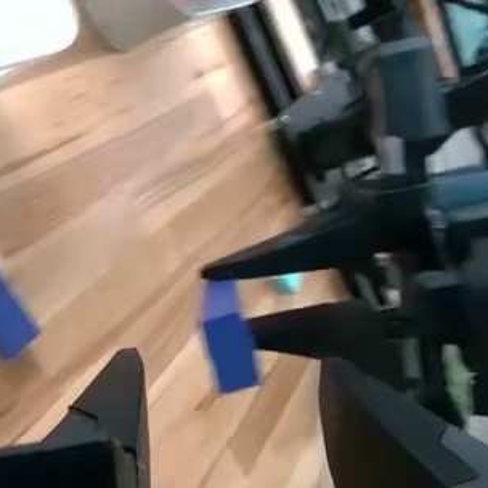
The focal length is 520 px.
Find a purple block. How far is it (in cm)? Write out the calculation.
Position in the image: (223, 326)
Endpoints: (206, 341), (249, 329)
Apparent span = √((249 - 206)² + (341 - 329)²) = 45 px
Physical span ≈ 1.4 cm
Depth = focal length × physical span / apparent span = 520 × 1.4 / 45 = 16.2 cm
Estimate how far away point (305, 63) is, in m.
0.68
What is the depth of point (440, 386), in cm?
21.8
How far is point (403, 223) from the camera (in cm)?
20.5
